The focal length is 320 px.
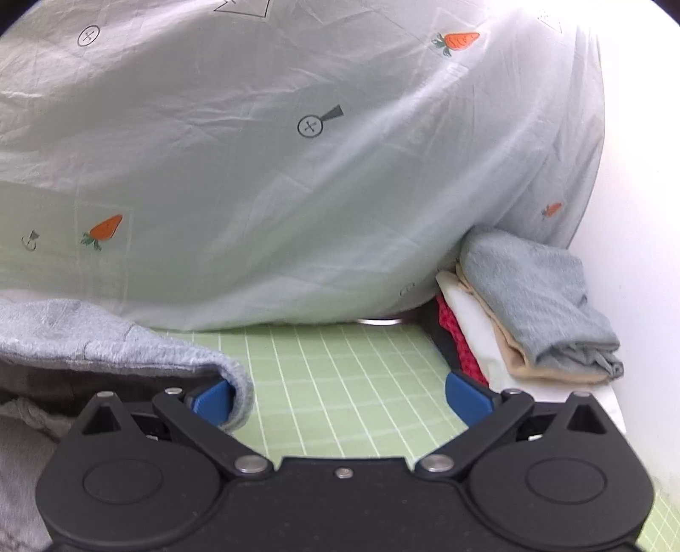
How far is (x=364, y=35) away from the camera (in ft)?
0.837

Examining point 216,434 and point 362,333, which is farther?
point 362,333

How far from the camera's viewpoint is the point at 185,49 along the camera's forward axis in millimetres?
206

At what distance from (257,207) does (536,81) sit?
44.7 cm

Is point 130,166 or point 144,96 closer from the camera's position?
point 144,96

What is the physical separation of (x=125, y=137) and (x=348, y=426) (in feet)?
1.307

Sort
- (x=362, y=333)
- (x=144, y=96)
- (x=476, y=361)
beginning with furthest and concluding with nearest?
(x=362, y=333)
(x=476, y=361)
(x=144, y=96)

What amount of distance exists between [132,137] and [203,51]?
11.3 cm

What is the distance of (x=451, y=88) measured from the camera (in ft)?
1.013

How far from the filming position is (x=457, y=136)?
1.141 ft

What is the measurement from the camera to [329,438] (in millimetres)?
313

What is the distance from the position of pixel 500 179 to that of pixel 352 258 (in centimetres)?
24.4

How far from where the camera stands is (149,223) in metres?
0.308

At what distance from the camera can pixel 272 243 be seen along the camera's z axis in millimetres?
375

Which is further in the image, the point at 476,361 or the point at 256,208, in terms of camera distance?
the point at 476,361

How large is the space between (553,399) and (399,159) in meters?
0.349

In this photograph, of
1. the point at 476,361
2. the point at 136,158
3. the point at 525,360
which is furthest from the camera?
the point at 476,361

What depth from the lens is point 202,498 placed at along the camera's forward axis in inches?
1.65

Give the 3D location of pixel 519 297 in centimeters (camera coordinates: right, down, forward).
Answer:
(20.6, 0.5, 33.9)

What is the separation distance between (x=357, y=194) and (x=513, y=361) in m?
0.274

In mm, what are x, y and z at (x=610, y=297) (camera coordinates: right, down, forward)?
(476, 8, 426)

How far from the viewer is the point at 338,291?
1.409 ft

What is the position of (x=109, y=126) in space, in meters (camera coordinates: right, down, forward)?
(-0.244, -0.172, 0.221)
